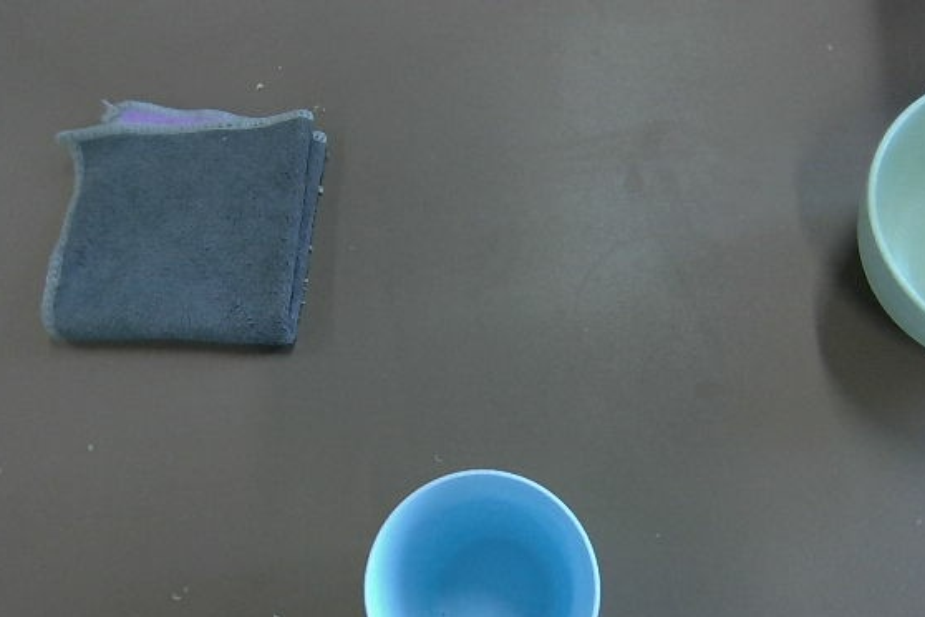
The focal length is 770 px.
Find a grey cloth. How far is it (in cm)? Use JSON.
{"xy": [183, 244], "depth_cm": 37.7}
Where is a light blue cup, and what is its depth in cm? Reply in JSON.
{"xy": [481, 568], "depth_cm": 33.0}
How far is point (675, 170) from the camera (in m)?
0.381
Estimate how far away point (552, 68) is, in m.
0.403
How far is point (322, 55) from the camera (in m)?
0.415
